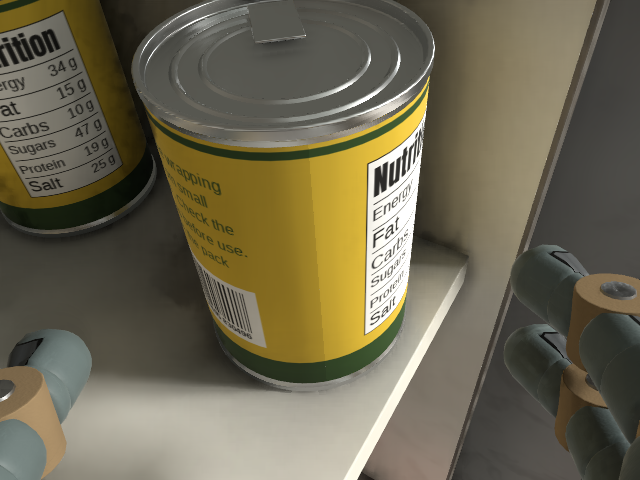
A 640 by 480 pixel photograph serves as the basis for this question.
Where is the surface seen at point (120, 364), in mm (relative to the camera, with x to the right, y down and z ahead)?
(-74, 46, 203)

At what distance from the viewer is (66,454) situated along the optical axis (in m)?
0.18

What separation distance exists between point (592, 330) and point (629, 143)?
186mm

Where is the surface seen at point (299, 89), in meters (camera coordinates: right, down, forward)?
(-0.005, -0.036, 0.130)

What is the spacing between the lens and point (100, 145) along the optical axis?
0.763ft

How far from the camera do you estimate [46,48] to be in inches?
7.77

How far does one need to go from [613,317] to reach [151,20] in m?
0.23

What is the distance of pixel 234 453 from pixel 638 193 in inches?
8.31

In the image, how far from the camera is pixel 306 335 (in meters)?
0.17

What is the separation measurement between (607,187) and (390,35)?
6.45 inches

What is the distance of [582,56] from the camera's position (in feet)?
0.51

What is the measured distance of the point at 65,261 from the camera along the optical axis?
241 millimetres

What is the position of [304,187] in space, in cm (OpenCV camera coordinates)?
(-0.4, -1.2, 12.5)

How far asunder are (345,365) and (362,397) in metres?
0.01

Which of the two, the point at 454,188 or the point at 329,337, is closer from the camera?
the point at 329,337

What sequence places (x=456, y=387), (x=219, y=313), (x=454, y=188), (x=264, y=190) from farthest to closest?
(x=456, y=387), (x=454, y=188), (x=219, y=313), (x=264, y=190)

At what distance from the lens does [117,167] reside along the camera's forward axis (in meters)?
0.24

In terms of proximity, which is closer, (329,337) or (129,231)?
(329,337)

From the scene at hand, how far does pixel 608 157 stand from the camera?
0.813 feet

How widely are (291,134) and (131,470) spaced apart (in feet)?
0.42

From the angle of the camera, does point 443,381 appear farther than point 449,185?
Yes

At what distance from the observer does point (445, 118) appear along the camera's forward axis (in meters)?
0.19

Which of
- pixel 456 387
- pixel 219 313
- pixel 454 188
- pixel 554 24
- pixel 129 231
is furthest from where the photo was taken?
pixel 456 387
